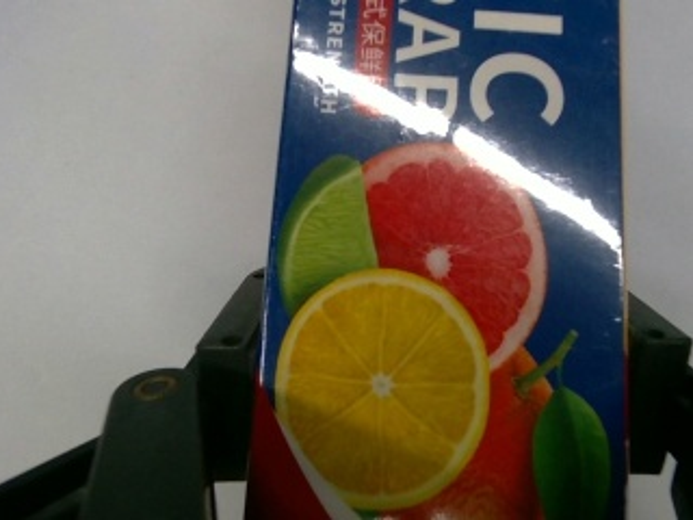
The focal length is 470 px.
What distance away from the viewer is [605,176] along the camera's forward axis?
67 millimetres

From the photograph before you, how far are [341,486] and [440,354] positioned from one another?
2.3cm

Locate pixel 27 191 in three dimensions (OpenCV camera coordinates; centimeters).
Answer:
(-8.2, -1.8, 12.7)

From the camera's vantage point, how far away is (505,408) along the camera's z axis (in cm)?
6.5

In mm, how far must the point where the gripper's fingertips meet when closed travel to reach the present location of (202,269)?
55

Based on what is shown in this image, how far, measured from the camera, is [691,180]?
0.121 metres

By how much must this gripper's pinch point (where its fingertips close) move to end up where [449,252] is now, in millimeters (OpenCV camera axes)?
(-2, -8, -43)

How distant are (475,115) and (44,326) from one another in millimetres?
114

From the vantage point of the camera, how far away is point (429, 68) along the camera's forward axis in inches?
2.83

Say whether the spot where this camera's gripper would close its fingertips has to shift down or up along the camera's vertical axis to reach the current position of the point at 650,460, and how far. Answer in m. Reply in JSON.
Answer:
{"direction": "down", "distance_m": 0.026}

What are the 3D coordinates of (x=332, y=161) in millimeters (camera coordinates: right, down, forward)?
(-2, -15, 72)

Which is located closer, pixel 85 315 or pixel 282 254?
pixel 282 254

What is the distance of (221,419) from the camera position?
0.073 m

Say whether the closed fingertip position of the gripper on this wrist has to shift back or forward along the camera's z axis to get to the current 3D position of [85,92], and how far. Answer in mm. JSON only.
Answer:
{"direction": "forward", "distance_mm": 19}

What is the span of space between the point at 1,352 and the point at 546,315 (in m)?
0.127

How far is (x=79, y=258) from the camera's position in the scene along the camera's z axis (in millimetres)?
124

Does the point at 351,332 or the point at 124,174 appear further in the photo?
the point at 124,174

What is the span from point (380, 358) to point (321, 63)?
0.151 ft

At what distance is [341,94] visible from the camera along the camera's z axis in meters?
0.073

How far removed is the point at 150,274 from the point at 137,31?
0.221ft

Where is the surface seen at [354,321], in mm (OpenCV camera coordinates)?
(1, 9, 68)

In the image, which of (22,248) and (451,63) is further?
(22,248)

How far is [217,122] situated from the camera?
12.8cm

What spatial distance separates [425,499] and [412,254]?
0.112 feet

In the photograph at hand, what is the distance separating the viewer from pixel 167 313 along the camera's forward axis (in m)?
0.121
